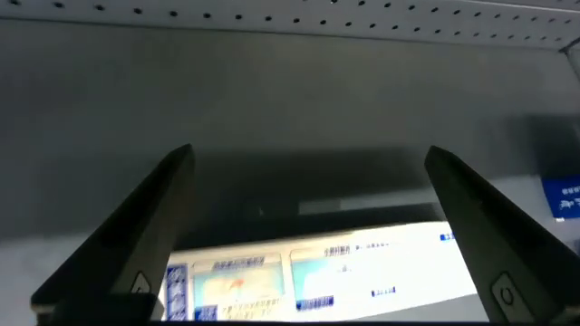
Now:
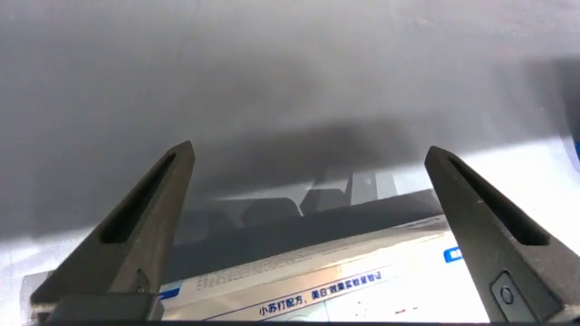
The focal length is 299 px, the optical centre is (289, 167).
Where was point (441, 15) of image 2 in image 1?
[442, 79]
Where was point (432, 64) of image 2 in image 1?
[433, 115]
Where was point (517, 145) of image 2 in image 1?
[496, 180]
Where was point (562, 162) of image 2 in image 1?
[531, 196]
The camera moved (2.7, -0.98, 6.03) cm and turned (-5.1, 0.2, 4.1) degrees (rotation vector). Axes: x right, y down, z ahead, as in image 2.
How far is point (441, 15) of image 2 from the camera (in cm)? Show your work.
In image 1: (442, 79)
Lens distortion: small
Without the rotation = (442, 79) rotated by (5.1, -0.2, -4.1) degrees = (438, 38)
Parallax in y = 38 − 15 = 23 px
Pixels from centre = 38 − 167 = -129 px
Depth = (focal length × move down − pixels from centre × move ahead) / parallax = (299 × (-0.98) − (-129) × 6.03) / 23 = (-293.02 − (-777.87)) / 23 = 484.85 / 23 = 21.1 cm
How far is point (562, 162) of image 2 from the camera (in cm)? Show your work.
In image 1: (531, 196)
Lens distortion: small
Without the rotation = (531, 196) rotated by (5.1, -0.2, -4.1) degrees = (529, 152)
Parallax in x = 529 − 562 = -33 px
Pixels from centre = 529 − 289 = 240 px
Depth = (focal length × move right − pixels from centre × move ahead) / parallax = (299 × 2.7 − 240 × 6.03) / (-33) = (807.3 − 1447.2) / (-33) = -639.9 / (-33) = 19.4 cm
